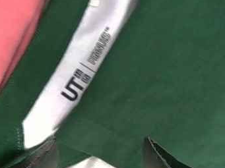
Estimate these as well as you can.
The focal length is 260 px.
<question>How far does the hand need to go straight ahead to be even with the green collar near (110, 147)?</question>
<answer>Roughly 2 cm</answer>
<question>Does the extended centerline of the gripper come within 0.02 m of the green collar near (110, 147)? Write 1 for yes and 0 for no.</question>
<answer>0</answer>
